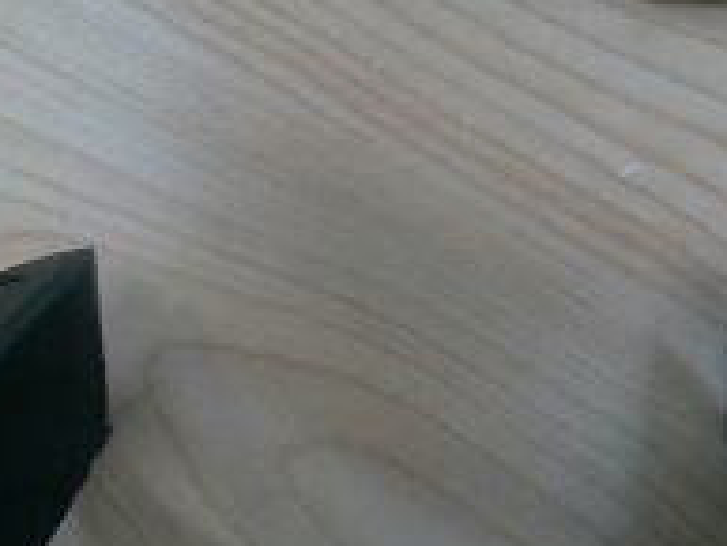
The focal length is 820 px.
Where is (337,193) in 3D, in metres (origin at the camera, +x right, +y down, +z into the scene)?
(-0.004, -0.011, 0.117)

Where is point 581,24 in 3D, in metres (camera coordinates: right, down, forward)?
(0.035, -0.040, 0.133)

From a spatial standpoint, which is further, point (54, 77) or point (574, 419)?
point (54, 77)

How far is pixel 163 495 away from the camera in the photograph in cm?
9.7

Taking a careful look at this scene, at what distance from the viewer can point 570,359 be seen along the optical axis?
10.6 cm

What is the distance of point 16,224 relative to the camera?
11.4 centimetres

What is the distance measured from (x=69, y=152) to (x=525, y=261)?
68 millimetres

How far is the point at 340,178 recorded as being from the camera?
0.388ft

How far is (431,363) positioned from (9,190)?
65 millimetres

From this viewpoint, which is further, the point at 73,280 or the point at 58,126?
the point at 58,126

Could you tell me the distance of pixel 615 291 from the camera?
111 millimetres

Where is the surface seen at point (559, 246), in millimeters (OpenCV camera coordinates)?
(27, -4, 114)

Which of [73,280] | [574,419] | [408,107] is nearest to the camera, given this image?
[73,280]

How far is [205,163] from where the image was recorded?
11.9 cm

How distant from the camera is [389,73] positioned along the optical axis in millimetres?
128

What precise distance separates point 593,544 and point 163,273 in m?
0.064

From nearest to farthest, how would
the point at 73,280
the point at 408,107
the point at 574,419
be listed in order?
the point at 73,280 < the point at 574,419 < the point at 408,107

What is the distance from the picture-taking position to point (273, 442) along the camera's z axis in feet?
0.329

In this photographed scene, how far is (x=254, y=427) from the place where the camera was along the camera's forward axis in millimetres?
101

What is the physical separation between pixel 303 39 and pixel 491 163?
0.037 metres

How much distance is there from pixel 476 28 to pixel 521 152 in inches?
0.98

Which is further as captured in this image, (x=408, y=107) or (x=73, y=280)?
(x=408, y=107)
